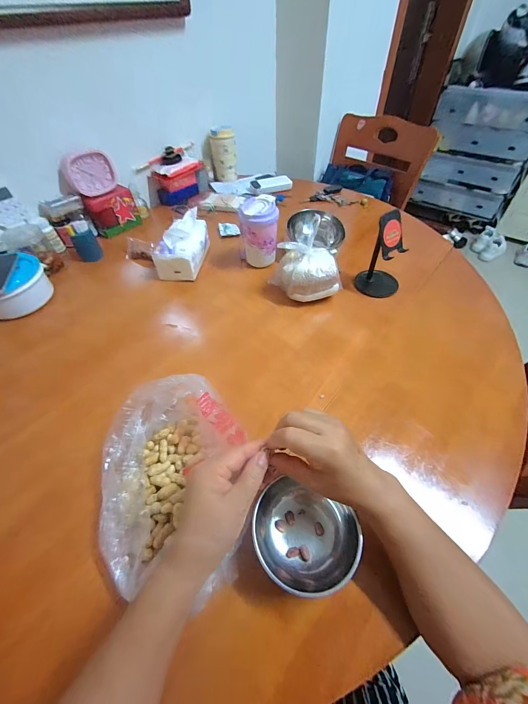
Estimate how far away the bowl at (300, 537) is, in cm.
32.3
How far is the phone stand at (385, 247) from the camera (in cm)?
59.2
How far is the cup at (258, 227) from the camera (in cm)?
65.9
